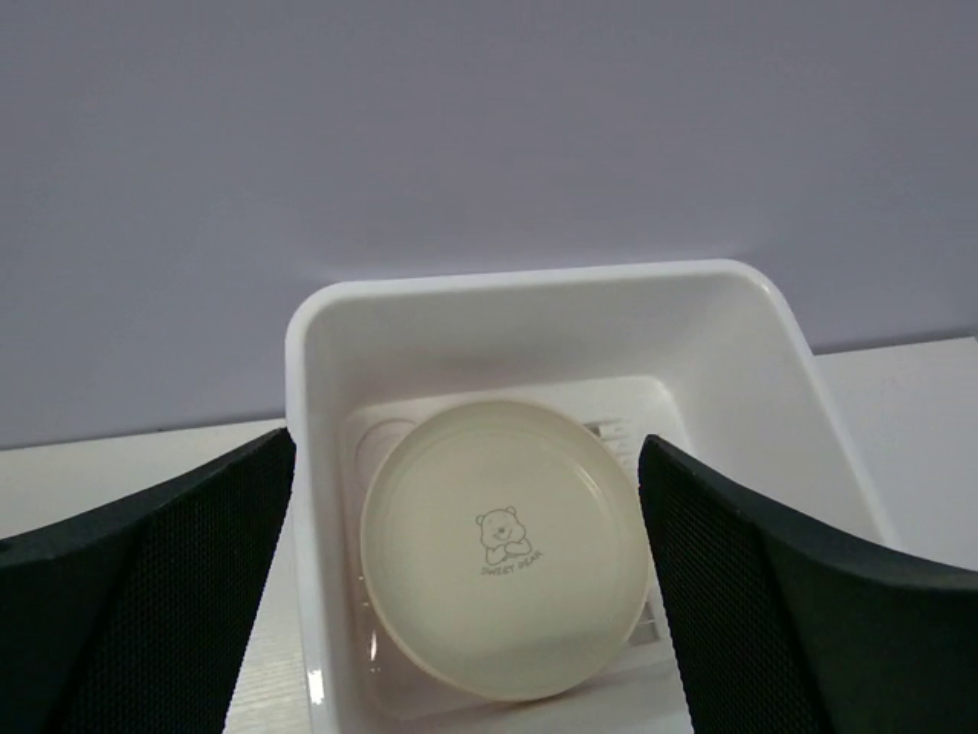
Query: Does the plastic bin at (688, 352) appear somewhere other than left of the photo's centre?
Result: Yes.
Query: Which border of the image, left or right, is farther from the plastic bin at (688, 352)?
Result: Left.
